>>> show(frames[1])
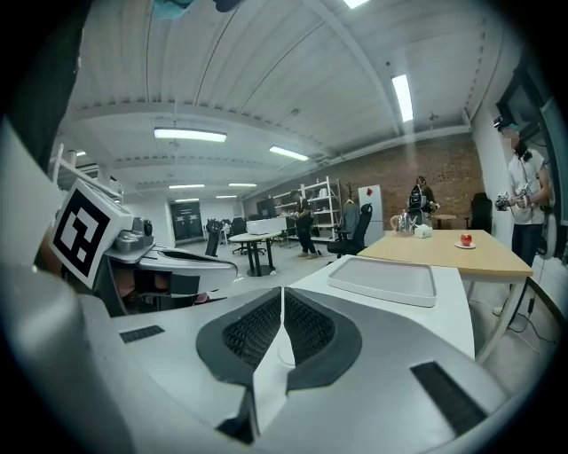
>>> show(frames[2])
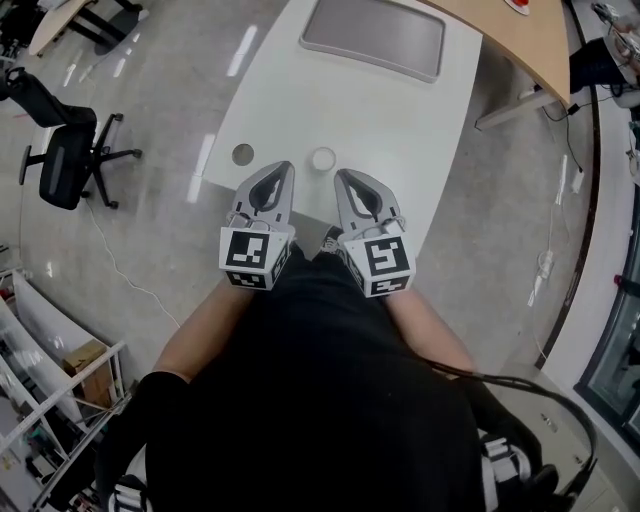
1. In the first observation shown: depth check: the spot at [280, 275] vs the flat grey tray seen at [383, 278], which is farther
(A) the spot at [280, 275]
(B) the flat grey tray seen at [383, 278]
(A)
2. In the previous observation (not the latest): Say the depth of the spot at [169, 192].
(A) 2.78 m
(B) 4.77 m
(B)
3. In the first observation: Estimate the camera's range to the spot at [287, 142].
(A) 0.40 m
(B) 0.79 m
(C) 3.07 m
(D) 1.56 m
(C)
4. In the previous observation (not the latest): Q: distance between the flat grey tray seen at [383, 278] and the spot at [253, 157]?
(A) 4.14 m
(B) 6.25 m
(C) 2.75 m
(A)
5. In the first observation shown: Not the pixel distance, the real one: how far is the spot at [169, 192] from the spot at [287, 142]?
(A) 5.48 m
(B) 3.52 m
(A)
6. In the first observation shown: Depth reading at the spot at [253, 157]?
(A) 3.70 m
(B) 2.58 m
(A)
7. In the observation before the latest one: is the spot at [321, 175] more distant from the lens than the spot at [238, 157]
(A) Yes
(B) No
(A)
